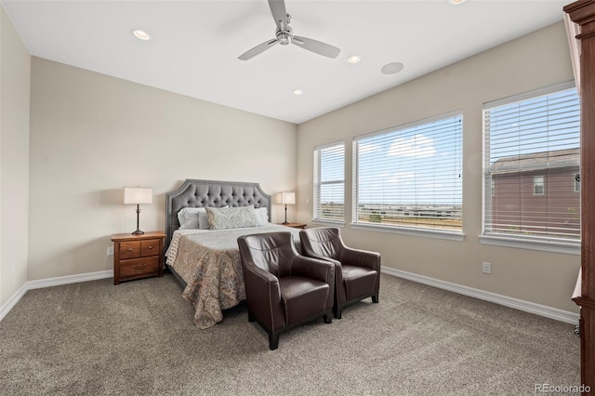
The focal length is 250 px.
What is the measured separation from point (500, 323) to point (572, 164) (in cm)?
169

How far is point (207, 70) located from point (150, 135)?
146cm

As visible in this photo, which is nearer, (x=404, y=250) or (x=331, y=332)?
(x=331, y=332)

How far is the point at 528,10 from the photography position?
2369 millimetres

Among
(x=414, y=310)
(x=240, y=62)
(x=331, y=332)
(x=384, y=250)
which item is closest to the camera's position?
(x=331, y=332)

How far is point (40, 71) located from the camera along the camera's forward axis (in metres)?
3.26

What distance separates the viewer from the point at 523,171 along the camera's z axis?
2.77 metres

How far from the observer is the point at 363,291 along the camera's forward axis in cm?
276

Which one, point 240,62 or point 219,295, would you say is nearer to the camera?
point 219,295

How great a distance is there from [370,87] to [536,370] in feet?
12.2

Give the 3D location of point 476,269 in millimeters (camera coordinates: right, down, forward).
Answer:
(2161, 859, 3066)

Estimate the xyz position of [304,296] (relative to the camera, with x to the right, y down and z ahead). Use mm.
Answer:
(60, 843, 2184)

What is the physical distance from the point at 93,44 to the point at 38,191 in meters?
1.99

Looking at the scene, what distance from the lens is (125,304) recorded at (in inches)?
112

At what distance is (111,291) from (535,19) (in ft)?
18.3

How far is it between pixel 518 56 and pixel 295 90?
280cm

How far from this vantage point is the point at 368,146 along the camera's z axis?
4.46 metres

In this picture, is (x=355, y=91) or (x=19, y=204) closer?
(x=19, y=204)

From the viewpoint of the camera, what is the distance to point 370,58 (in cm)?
315

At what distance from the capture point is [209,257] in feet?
8.39

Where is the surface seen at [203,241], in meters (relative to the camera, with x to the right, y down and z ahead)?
(-1.13, 0.52, 3.05)

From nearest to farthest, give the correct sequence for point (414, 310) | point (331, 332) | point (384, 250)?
point (331, 332) → point (414, 310) → point (384, 250)

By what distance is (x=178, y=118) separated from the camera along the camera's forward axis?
4293 mm
